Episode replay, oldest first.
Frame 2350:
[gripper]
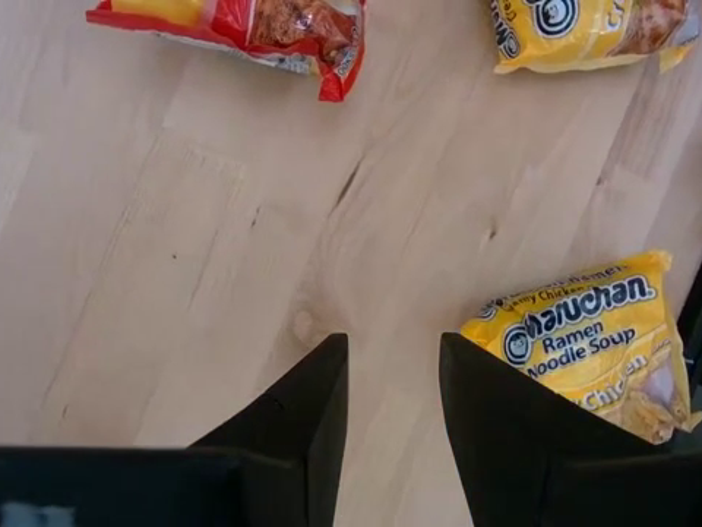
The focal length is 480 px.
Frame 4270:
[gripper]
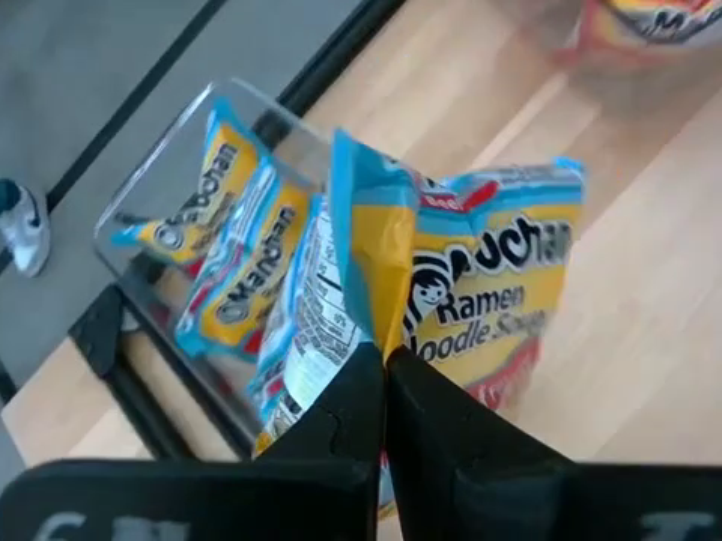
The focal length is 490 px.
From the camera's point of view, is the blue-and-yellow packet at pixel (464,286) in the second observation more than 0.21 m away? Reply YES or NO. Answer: NO
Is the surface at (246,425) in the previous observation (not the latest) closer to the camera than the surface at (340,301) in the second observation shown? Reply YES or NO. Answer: YES
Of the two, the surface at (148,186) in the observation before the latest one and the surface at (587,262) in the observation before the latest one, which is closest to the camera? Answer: surface at (148,186) in the observation before the latest one
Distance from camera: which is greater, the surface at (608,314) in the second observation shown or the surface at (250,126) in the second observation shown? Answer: surface at (250,126) in the second observation shown
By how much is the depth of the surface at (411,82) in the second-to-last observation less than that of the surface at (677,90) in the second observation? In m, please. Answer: 0.088
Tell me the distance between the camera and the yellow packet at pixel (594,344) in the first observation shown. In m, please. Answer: 0.253
